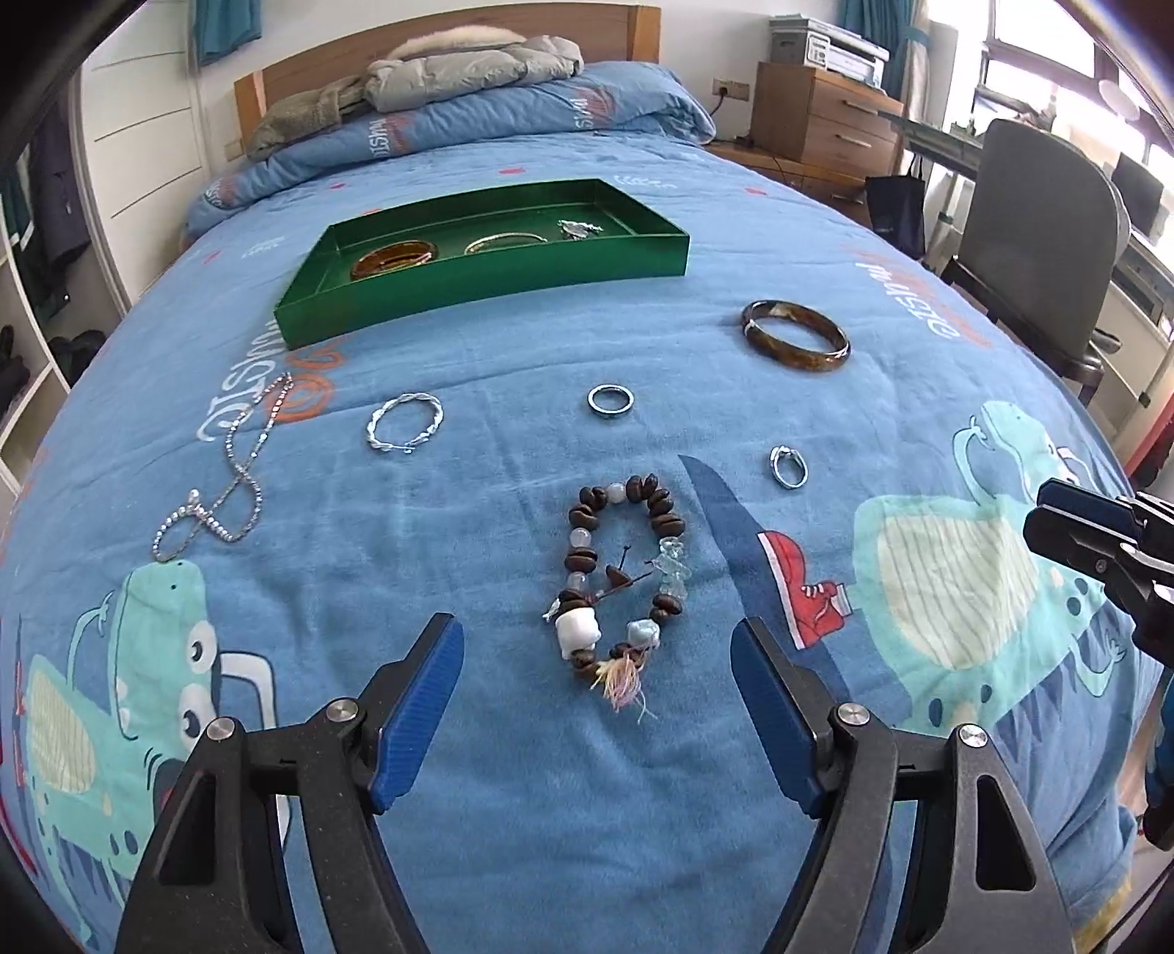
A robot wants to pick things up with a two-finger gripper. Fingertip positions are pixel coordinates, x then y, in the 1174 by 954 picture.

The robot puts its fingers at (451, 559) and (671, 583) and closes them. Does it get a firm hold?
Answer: No

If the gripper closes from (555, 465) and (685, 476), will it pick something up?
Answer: No

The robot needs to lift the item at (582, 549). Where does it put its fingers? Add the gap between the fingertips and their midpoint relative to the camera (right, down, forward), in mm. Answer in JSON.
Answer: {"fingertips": [[553, 682], [685, 494]], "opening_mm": 90, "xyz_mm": [11, 28, 159]}

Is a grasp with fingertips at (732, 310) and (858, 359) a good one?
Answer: Yes

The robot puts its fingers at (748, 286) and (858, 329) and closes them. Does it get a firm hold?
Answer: No

